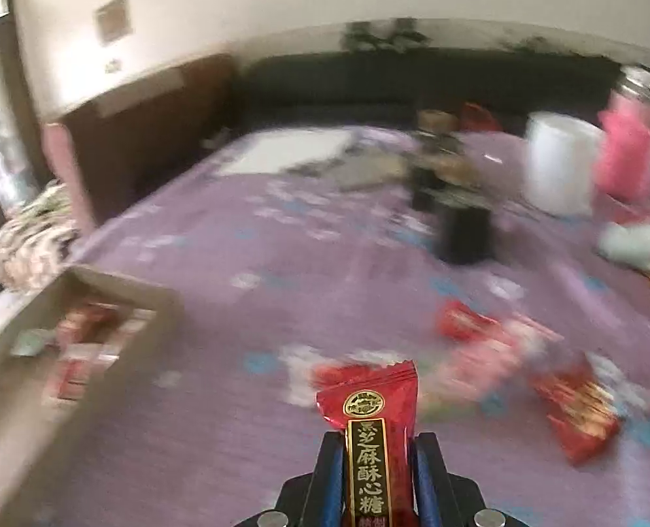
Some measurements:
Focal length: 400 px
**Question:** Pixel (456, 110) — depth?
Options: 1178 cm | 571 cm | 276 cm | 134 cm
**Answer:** 134 cm

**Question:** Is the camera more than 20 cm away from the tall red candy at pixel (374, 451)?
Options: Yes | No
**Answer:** No

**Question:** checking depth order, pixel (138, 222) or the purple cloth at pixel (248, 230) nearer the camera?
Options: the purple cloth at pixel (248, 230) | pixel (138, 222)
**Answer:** the purple cloth at pixel (248, 230)

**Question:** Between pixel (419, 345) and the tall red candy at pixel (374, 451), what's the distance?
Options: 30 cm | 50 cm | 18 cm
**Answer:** 18 cm

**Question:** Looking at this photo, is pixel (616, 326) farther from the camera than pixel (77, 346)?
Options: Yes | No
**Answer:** No

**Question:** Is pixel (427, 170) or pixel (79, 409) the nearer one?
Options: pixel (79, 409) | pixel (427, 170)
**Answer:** pixel (79, 409)

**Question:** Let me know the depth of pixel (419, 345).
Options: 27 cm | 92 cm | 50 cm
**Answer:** 27 cm

